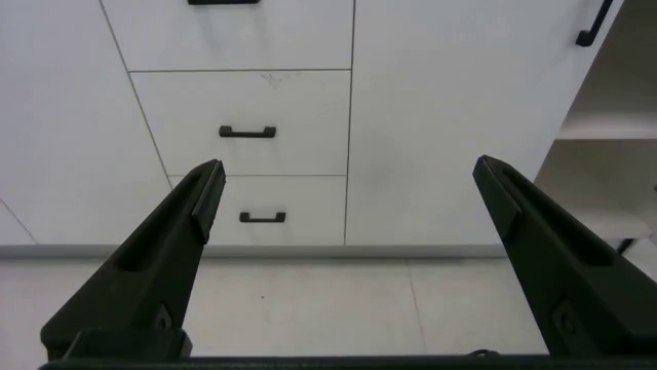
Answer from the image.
Can you estimate how far the surface at (x=103, y=274) is from the surface at (x=342, y=151)?
Options: 29.3cm | 59.8cm | 122.0cm | 14.4cm
59.8cm
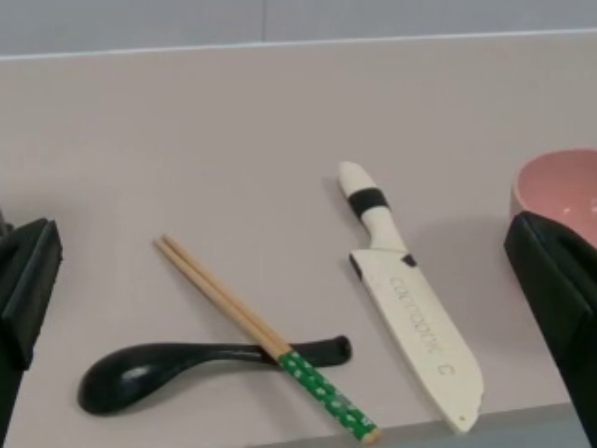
Can you estimate how far the surface at (x=90, y=421) is from the surface at (x=579, y=270)?
Options: 29.1cm | 19.0cm
29.1cm
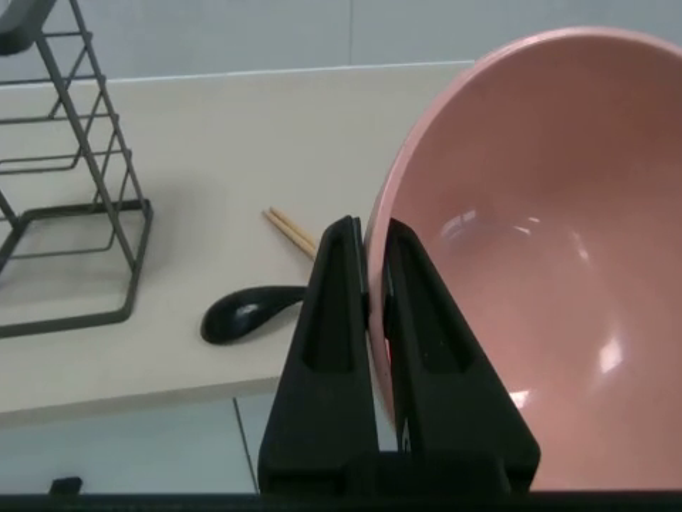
Can you estimate how far the surface at (x=236, y=387) is from the surface at (x=91, y=262)?
Options: 9.9cm | 5.2cm | 18.8cm | 35.9cm
18.8cm
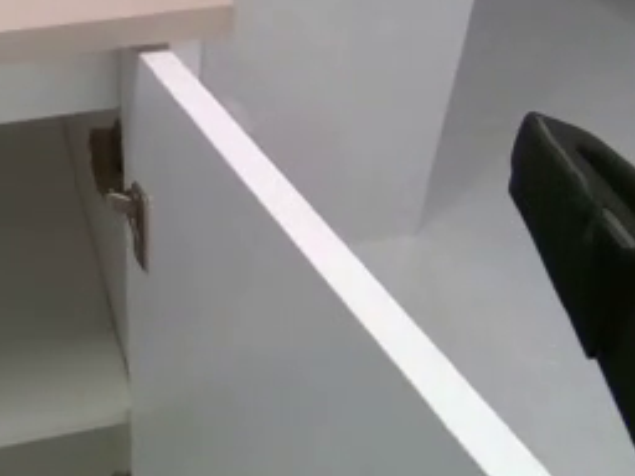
Can you estimate how far the surface at (x=395, y=164) is from the surface at (x=415, y=430)?
Options: 116.4cm | 64.0cm
116.4cm
